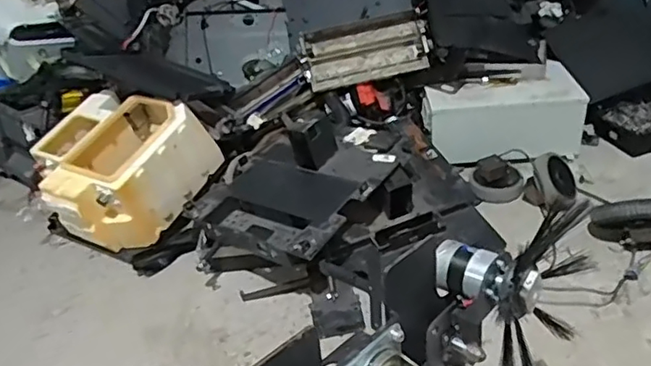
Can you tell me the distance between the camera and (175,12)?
2.003m

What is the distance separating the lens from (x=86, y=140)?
1.578 m

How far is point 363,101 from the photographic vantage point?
5.765 feet

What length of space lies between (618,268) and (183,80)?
1364 millimetres

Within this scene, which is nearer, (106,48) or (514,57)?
(514,57)

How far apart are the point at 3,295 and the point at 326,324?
0.894 meters

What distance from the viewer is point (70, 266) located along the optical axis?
1.532 meters

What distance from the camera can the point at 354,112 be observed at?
69.01 inches

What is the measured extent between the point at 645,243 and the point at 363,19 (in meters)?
1.030

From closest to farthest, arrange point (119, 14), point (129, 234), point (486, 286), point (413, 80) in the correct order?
point (486, 286), point (129, 234), point (413, 80), point (119, 14)

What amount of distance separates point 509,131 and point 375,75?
43.7 centimetres

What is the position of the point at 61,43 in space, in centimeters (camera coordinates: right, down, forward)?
(-103.0, -54.5, 227.3)

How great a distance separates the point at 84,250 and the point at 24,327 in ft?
0.803

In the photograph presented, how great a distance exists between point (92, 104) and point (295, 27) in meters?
0.671

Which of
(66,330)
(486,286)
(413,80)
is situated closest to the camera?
(486,286)

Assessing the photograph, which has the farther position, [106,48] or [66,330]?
[106,48]

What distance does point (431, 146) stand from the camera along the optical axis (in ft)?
5.220

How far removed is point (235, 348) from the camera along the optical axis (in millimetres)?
1251

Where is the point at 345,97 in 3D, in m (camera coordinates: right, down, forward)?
(0.060, -0.262, 1.765)

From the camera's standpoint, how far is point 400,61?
5.741 ft

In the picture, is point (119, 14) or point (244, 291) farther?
point (119, 14)

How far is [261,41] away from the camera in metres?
1.909

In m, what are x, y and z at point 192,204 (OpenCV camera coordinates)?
(-0.325, 0.053, 1.411)
